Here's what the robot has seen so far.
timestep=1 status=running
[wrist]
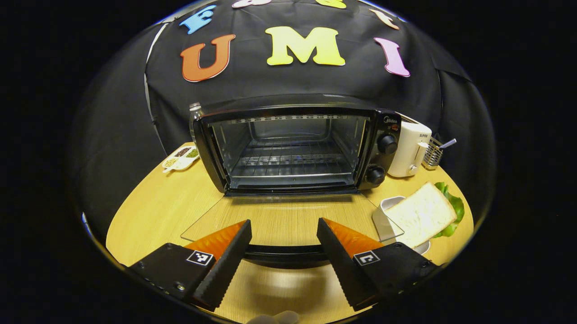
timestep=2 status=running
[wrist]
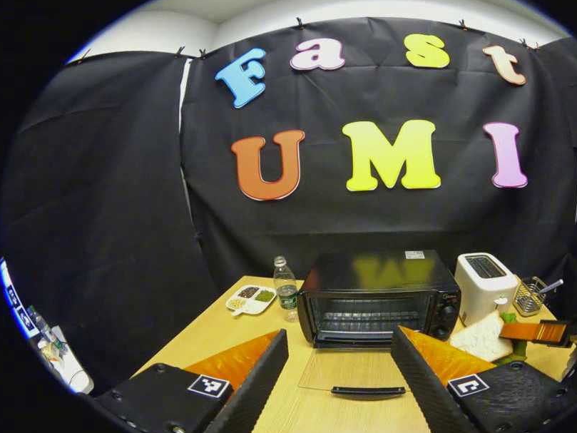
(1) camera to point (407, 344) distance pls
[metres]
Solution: ~0.095 metres
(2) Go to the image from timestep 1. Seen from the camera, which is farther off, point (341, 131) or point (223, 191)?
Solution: point (341, 131)
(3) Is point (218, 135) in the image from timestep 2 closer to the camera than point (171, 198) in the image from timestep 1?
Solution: no
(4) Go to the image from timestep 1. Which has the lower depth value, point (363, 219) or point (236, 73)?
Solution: point (363, 219)
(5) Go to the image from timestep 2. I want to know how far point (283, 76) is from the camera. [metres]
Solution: ~0.756 metres
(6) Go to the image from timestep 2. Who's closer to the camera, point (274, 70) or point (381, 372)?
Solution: point (381, 372)
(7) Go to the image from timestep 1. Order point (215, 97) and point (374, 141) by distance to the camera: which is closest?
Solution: point (374, 141)
